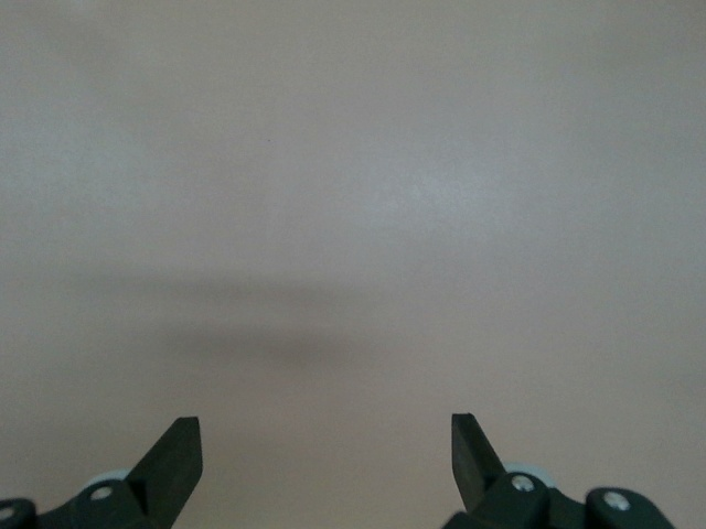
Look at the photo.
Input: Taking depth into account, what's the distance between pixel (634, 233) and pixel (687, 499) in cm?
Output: About 39.4 cm.
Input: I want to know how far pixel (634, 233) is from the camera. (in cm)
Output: Roughly 58.1 cm from the viewpoint.
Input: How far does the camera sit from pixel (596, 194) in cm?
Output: Looks like 57.8 cm.
